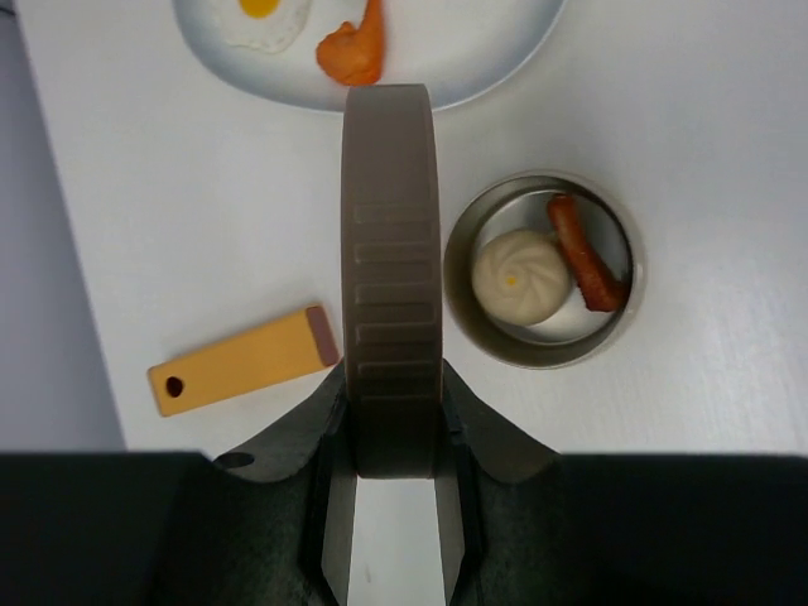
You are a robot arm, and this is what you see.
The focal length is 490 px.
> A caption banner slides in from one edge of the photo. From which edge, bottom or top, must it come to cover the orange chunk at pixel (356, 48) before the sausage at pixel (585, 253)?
top
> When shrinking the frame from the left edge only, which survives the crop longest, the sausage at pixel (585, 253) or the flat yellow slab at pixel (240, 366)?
the sausage
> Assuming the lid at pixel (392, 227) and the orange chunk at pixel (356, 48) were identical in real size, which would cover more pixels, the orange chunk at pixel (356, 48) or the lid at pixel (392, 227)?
the lid
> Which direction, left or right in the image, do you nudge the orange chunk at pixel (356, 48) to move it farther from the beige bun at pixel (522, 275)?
left
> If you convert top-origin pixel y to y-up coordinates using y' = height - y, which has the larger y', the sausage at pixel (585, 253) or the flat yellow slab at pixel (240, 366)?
the sausage
